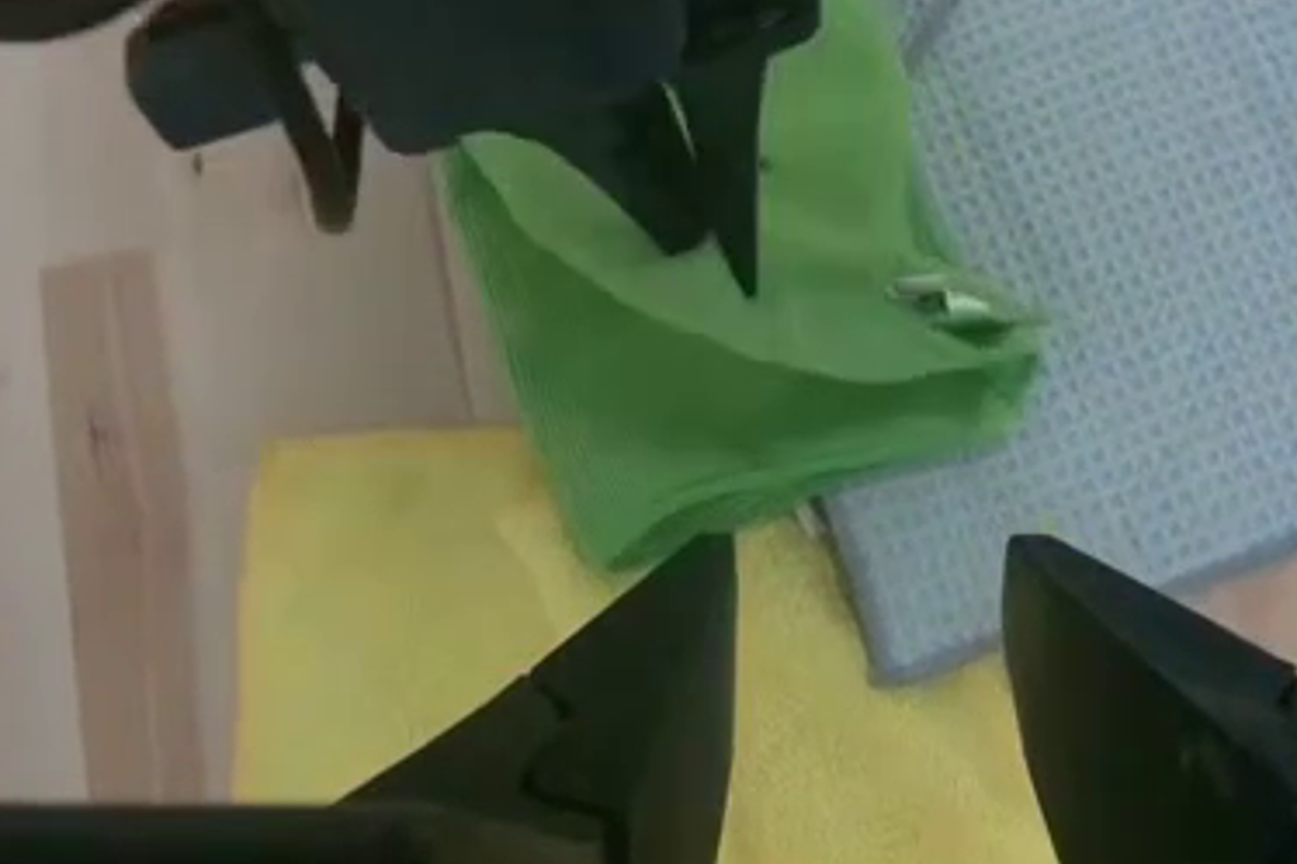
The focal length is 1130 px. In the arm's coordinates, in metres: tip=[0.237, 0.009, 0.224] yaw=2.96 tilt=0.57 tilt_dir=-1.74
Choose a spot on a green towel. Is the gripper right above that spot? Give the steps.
Green towel: at (716, 404)
Spot straight below the gripper: (807, 604)
Error right in the picture ≈ -0.026 m
Error up in the picture ≈ 0.055 m
Picture right, in the arm's axes = (cos(yaw), sin(yaw)) = (cos(2.96), sin(2.96)) = (-0.984, 0.181)
Picture up, in the arm's axes = (-sin(yaw), cos(yaw)) = (-0.181, -0.984)
Move = error right × picture right + error up × picture up = -0.026 × (-0.984, 0.181) + 0.055 × (-0.181, -0.984) = (0.016, -0.059) m
Goal = tip + move = (0.237, 0.009) + (0.016, -0.059) = (0.253, -0.050) m
Length of the move = √(0.016² + (-0.059)²) = 0.061 m
Lined up (within 0.02 m)? 0.061 ≥ 0.02, so no
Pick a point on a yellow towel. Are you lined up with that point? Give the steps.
Yellow towel: at (417, 581)
Spot straight below the gripper: (807, 604)
Error right in the picture ≈ -0.119 m
Error up in the picture ≈ 0.007 m
Picture right, in the arm's axes = (cos(yaw), sin(yaw)) = (cos(2.96), sin(2.96)) = (-0.984, 0.181)
Picture up, in the arm's axes = (-sin(yaw), cos(yaw)) = (-0.181, -0.984)
Move = error right × picture right + error up × picture up = -0.119 × (-0.984, 0.181) + 0.007 × (-0.181, -0.984) = (0.116, -0.028) m
Goal = tip + move = (0.237, 0.009) + (0.116, -0.028) = (0.353, -0.019) m
Length of the move = √(0.116² + (-0.028)²) = 0.119 m
Lined up (within 0.02 m)? 0.119 ≥ 0.02, so no
